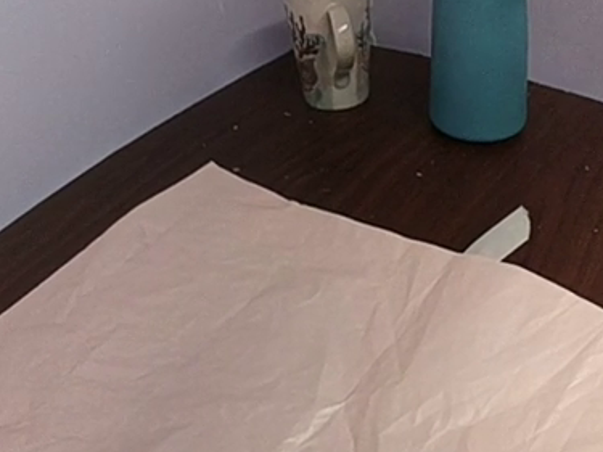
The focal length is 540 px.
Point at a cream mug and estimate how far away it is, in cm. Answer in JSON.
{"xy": [325, 2], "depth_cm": 48.3}
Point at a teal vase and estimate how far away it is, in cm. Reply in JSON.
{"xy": [479, 2], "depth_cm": 40.9}
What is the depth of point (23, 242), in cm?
45.6
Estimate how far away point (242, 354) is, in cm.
34.0
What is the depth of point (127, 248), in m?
0.429
